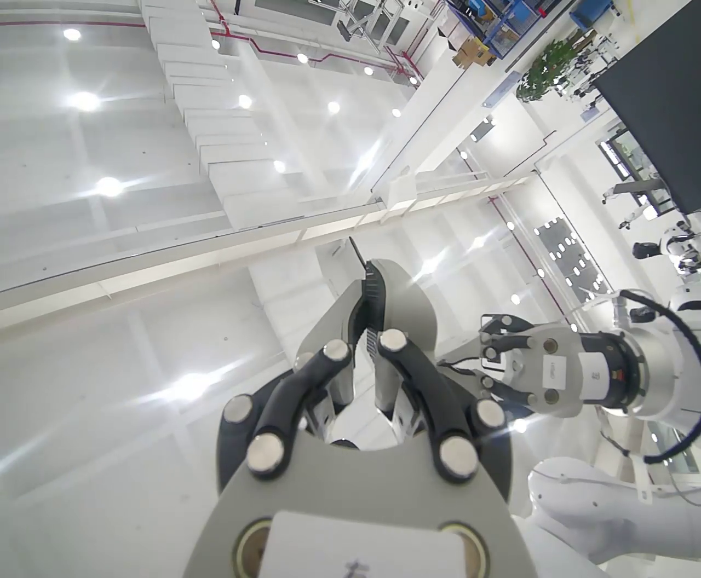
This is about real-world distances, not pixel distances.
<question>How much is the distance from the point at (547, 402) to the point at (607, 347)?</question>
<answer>Just about 6.9 cm.</answer>
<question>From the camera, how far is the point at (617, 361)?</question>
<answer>Approximately 19.9 cm.</answer>
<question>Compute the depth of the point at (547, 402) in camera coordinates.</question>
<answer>Looks like 20.3 cm.</answer>
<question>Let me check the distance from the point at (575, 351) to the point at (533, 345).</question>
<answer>Looks like 3.4 cm.</answer>
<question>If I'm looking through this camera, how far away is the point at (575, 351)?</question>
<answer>Roughly 20.8 cm from the viewpoint.</answer>
